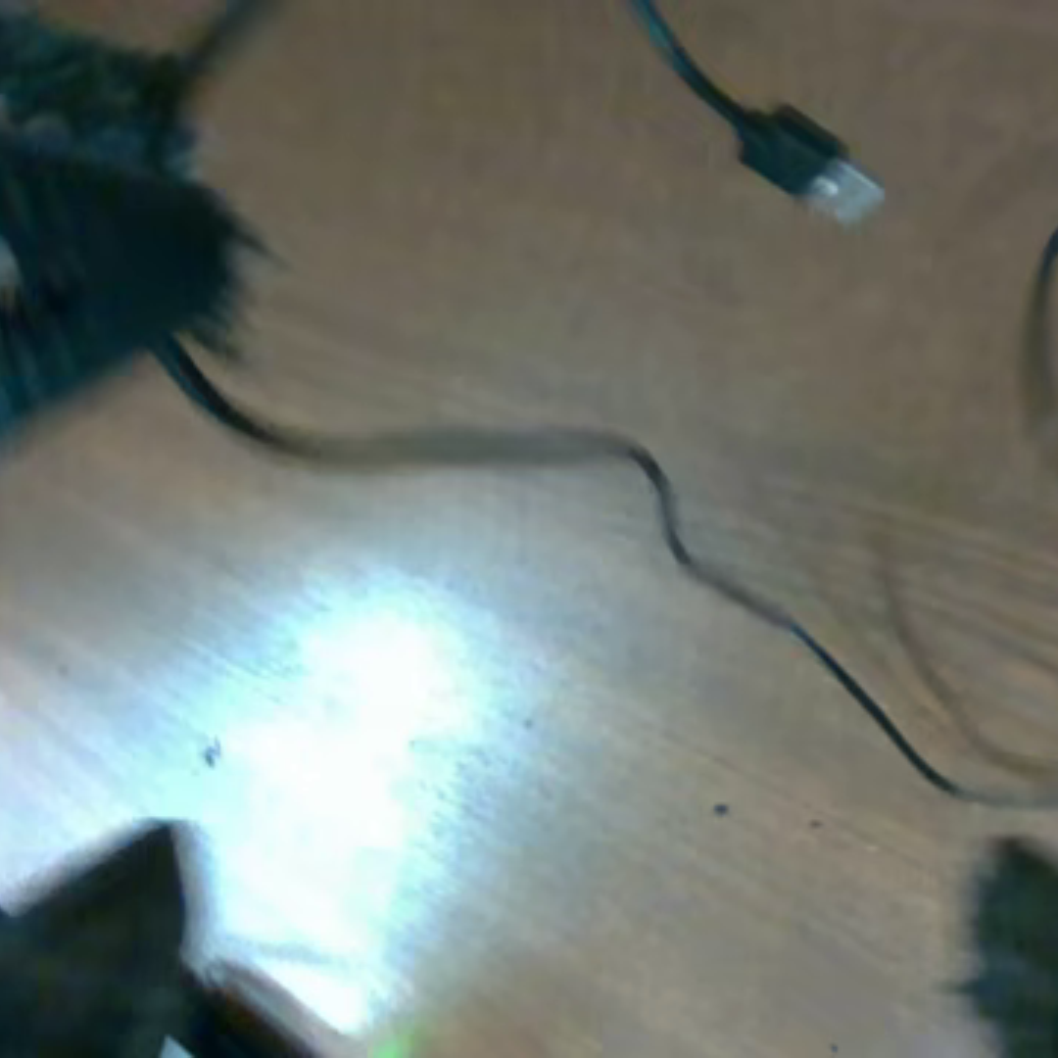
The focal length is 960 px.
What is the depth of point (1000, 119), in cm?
25.4
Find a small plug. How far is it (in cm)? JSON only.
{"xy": [794, 151], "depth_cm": 28.2}
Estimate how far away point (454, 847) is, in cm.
38.5
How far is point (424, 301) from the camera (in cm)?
35.8
